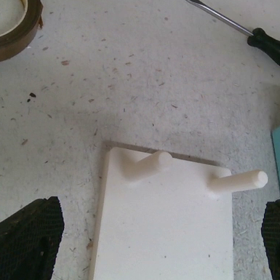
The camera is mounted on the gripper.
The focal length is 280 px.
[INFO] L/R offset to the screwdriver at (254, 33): 4.3 in to the right
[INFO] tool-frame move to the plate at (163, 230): 0.1 in to the left, 4.1 in down, 3.6 in forward
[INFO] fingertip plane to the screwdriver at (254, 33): 11.7 in
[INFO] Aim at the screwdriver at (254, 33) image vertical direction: up
